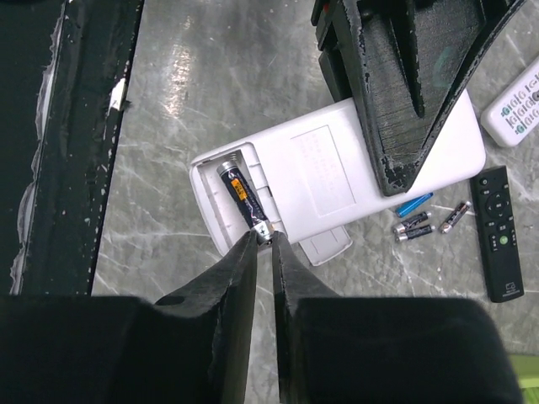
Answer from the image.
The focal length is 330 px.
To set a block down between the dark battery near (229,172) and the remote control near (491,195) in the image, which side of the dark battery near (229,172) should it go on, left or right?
Right.
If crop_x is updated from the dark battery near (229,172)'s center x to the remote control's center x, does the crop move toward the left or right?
Right.
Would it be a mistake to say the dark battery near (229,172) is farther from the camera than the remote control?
Yes.
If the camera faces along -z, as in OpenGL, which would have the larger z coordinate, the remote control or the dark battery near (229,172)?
The dark battery.
